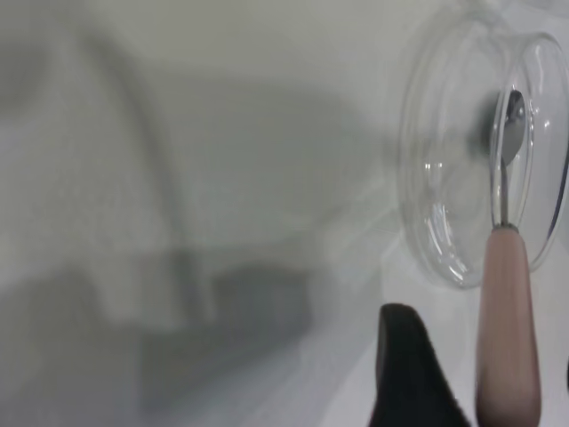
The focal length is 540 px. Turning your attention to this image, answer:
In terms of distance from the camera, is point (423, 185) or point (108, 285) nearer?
point (108, 285)

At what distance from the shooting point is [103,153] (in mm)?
97

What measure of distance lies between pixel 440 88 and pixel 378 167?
0.045m

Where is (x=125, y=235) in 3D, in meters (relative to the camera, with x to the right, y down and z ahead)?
(-0.031, 0.003, 0.103)

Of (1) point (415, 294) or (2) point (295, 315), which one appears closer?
(2) point (295, 315)

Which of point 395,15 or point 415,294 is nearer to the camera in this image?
point 395,15

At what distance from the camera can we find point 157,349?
0.111m

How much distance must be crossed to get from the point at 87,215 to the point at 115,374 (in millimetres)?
31

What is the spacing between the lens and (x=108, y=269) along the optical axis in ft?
0.331

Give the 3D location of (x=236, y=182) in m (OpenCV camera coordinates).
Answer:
(-0.012, -0.008, 0.122)

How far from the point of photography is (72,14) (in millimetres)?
91

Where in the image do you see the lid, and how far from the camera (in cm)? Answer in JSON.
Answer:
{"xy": [444, 177], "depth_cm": 19.7}

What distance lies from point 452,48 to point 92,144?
14.0 cm

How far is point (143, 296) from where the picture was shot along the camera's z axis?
0.107 meters

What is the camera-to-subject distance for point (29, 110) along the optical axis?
0.286ft

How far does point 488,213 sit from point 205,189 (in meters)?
0.154

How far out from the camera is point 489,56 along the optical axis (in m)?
0.214

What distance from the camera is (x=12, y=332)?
89mm
